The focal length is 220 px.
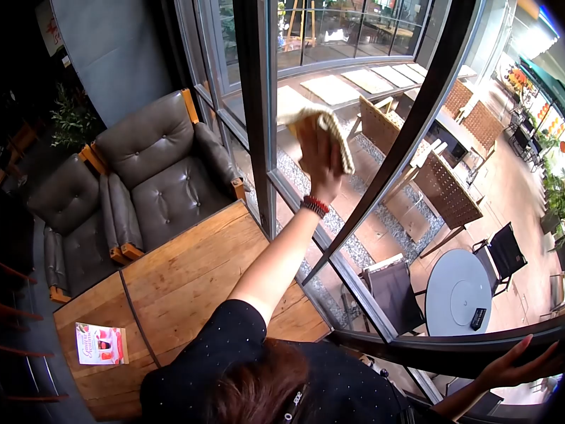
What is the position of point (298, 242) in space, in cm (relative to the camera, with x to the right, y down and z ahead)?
(2.7, 5.2, 36.5)

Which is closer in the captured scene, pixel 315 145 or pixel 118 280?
pixel 315 145

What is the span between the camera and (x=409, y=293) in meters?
1.203

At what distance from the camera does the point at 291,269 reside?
0.363m

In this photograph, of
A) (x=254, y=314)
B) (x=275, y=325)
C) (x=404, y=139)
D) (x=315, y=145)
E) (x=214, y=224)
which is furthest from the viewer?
(x=214, y=224)

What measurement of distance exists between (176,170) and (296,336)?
1.129 meters

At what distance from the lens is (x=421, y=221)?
6.000 feet

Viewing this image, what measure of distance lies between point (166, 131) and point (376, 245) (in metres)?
1.740

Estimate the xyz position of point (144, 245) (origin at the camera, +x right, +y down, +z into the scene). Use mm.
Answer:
(-687, 173, 924)

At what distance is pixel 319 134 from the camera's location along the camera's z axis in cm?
36.5

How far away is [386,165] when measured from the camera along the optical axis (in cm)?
25.5

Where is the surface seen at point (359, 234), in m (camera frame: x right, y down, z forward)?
(0.644, 0.184, 1.732)

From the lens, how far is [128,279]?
2.209 feet

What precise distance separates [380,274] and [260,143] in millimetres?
1126

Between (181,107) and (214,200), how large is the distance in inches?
21.95

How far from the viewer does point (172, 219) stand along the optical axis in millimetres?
1044

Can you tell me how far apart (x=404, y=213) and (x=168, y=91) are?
2.110 m

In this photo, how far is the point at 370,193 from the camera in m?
0.317

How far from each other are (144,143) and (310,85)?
4.908 feet

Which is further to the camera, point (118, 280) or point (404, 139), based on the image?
point (118, 280)

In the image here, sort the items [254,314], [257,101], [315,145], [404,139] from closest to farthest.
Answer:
[404,139]
[254,314]
[315,145]
[257,101]

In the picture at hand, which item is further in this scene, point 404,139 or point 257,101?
point 257,101

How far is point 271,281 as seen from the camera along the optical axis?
0.340 metres
